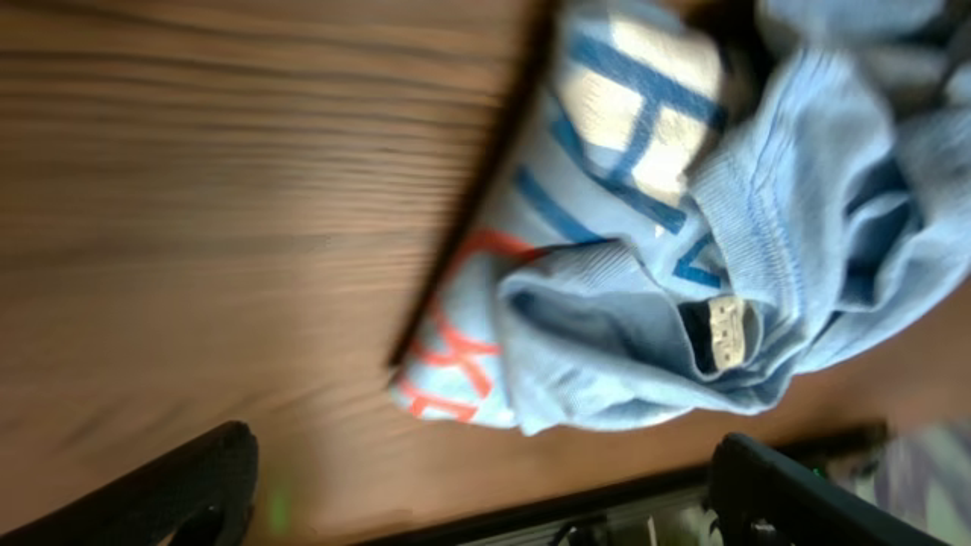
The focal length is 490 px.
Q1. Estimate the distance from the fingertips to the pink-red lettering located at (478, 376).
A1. Right now, the pink-red lettering located at (478, 376) is 119 millimetres from the gripper tips.

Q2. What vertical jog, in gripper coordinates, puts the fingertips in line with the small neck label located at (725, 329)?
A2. The up/down move of the end effector in its own frame that lines it up with the small neck label located at (725, 329) is 25 millimetres down.

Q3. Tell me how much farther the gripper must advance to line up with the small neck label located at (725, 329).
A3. To be level with the small neck label located at (725, 329), the gripper must still advance 82 millimetres.

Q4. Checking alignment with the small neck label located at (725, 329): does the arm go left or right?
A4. To grasp the small neck label located at (725, 329), the jaws have to slide right.

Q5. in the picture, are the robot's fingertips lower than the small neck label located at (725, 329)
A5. Yes.

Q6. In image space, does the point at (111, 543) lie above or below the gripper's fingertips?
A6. The point at (111, 543) appears below the gripper's fingertips in the photo.

